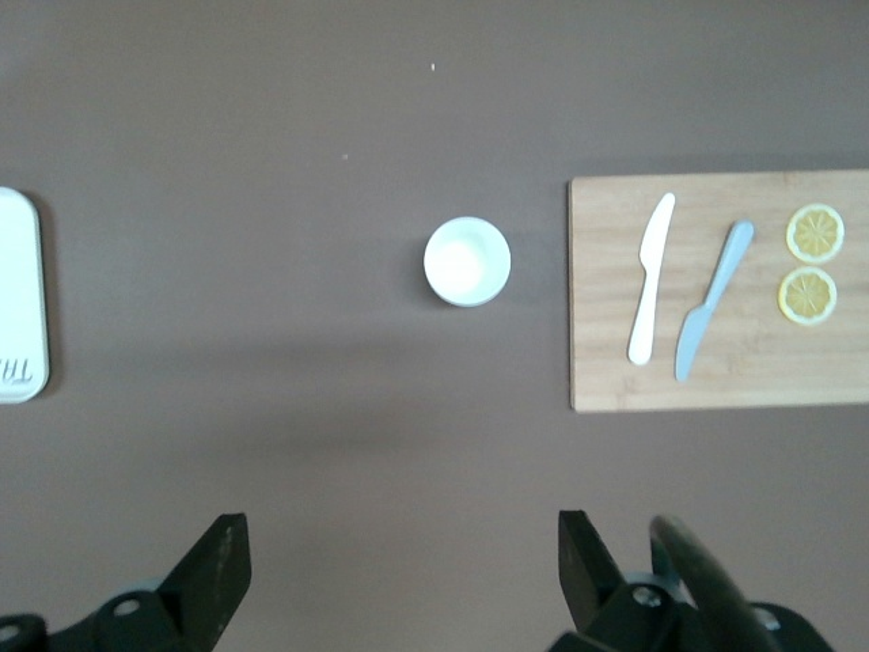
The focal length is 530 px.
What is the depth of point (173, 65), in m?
0.532
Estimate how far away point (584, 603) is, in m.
0.122
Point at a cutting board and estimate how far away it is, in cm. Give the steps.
Position in the image: (758, 359)
Opposite edges: (717, 173), (722, 407)
Size in pixels = √((722 − 717)² + (407 − 173)²) = 234 px
True size ≈ 23.9 cm
Distance = focal length × true size ÷ size in pixels = 530 × 23.9 ÷ 234 = 54.1 cm
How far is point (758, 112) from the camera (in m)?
0.533
